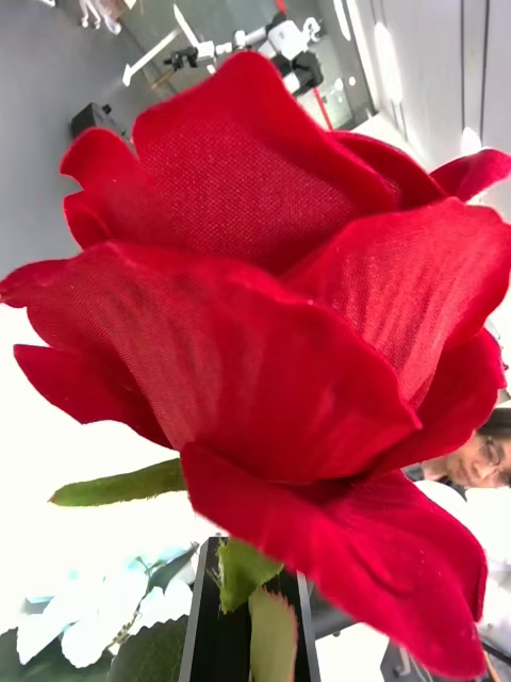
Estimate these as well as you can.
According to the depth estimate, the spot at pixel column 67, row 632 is 0.29 meters from the camera.
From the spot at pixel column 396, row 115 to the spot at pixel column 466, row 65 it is 2.00 meters.
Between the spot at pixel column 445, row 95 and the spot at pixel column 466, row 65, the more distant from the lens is the spot at pixel column 445, row 95.
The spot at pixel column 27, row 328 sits 0.46 meters from the camera.
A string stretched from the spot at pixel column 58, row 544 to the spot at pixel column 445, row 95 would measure 5.54 meters.
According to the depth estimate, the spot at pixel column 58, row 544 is 0.37 meters from the camera.
